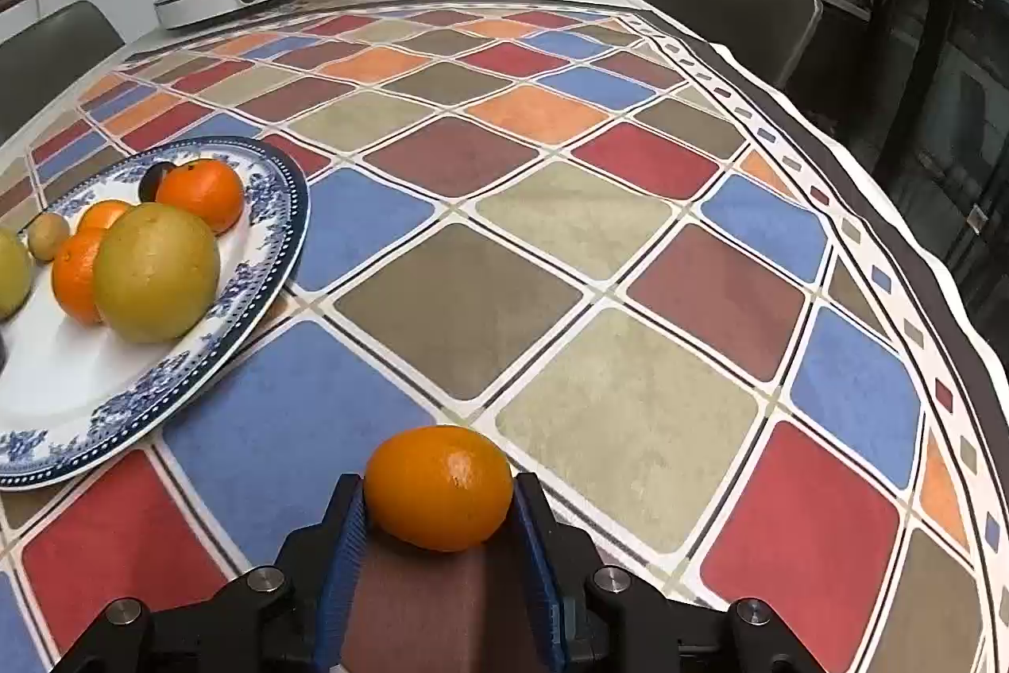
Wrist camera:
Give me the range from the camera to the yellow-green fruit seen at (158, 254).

138 millimeters

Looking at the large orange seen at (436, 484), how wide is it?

34 millimeters

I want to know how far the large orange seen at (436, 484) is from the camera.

105 millimeters

